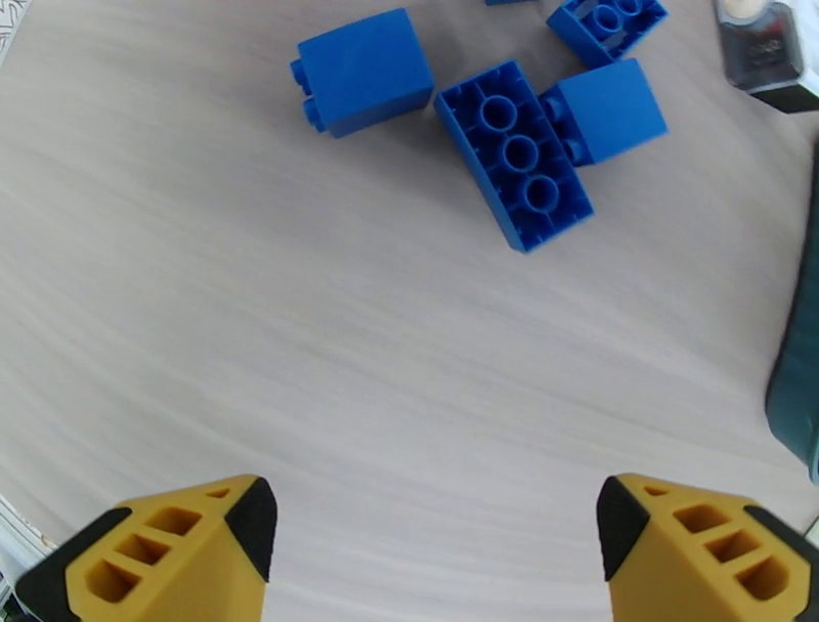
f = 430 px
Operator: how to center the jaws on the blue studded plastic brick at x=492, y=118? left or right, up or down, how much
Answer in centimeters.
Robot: Right 2.3 centimeters, up 7.8 centimeters.
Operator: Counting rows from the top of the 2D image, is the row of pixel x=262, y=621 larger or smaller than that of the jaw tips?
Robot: Larger.
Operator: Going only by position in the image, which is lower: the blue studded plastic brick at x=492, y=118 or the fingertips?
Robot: The fingertips.
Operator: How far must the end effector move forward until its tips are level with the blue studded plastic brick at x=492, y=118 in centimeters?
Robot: About 9.7 centimeters.
